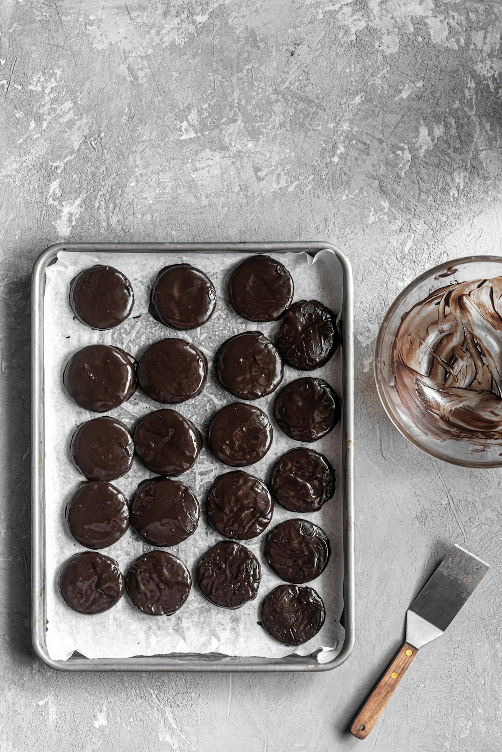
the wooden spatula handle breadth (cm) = 1.4
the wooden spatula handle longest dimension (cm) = 8.5
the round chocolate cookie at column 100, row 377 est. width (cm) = 5.6
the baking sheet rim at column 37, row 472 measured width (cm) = 24.8
